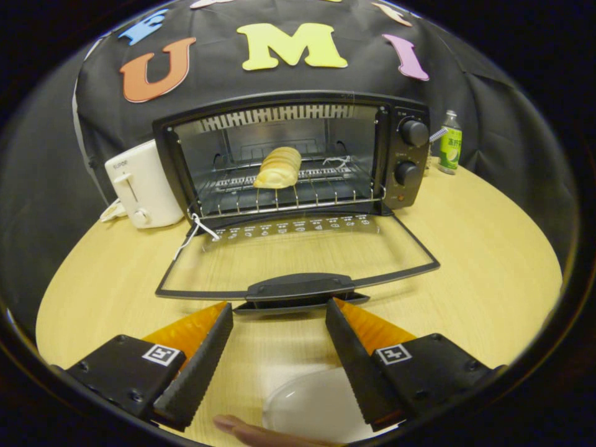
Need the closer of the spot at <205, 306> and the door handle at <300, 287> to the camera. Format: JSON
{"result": "door handle at <300, 287>"}
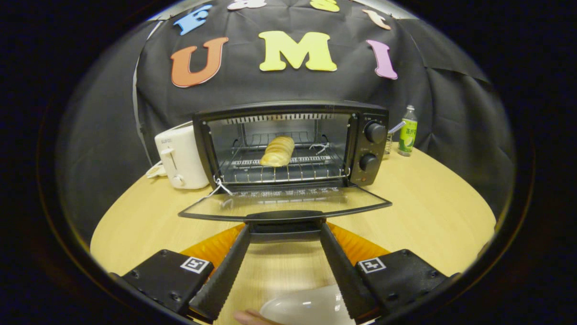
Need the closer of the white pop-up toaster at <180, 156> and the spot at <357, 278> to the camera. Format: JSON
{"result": "spot at <357, 278>"}
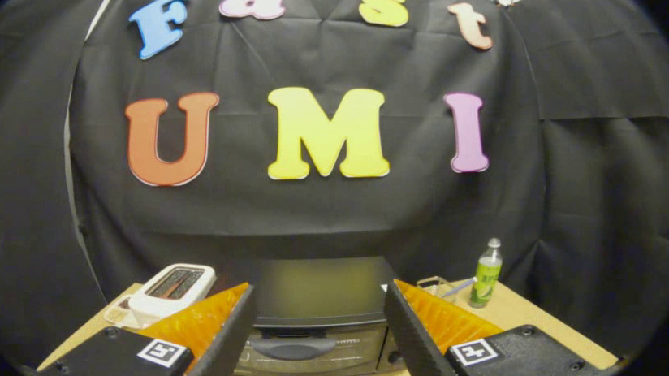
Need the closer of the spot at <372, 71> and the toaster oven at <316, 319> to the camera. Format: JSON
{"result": "toaster oven at <316, 319>"}
